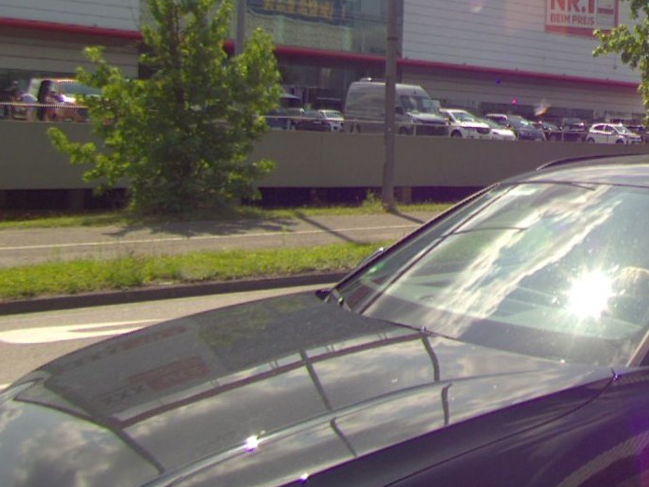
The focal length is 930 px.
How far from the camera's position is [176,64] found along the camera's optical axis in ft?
52.2

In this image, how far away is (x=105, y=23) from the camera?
72776 millimetres

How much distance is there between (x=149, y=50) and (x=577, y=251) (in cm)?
1292

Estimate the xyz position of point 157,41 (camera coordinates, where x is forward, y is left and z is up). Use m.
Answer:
(15.97, 2.68, 3.20)

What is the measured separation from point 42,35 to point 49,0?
156 inches

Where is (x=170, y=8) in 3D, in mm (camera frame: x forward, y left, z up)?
(15992, 2490, 3754)

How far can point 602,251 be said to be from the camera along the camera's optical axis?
4.07m

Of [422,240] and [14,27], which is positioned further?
[14,27]

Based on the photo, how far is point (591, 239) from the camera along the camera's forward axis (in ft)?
13.0

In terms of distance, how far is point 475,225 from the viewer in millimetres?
3550

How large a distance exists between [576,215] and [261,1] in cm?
7846

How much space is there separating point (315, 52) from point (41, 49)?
19.4m

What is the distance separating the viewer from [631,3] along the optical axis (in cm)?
2333

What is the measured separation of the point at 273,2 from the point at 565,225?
7878cm

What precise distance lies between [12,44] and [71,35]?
17.2ft

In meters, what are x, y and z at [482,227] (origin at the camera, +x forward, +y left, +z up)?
(3.38, -0.57, 0.05)

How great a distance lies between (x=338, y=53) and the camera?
76.1 meters

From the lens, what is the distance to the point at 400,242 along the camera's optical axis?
357 cm

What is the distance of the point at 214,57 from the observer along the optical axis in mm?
16259
